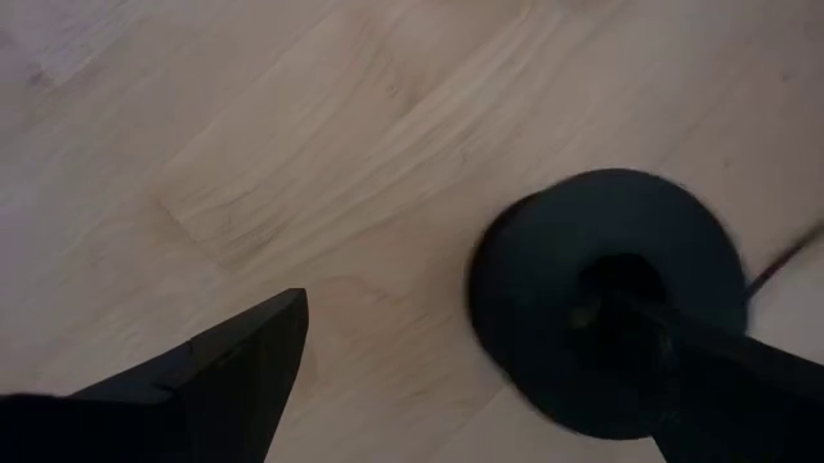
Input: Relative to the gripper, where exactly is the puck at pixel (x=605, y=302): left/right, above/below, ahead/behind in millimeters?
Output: right: 39 millimetres, up: 3 millimetres, back: 2 millimetres
